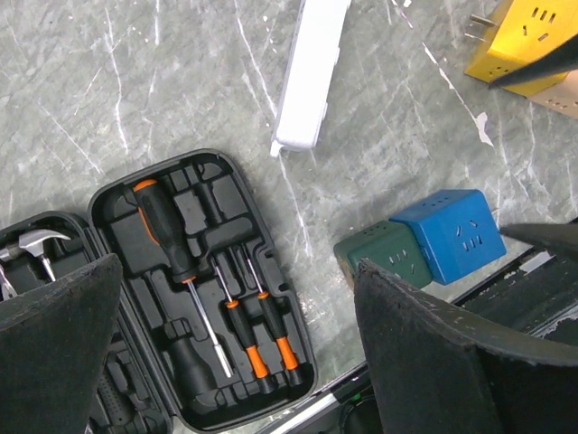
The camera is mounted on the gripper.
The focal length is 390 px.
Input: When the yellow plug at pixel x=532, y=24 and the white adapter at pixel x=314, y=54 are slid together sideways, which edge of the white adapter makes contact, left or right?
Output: right
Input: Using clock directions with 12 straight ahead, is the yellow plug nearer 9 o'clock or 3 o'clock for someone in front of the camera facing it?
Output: 9 o'clock
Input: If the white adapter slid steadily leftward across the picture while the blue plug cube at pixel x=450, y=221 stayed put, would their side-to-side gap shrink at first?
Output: no
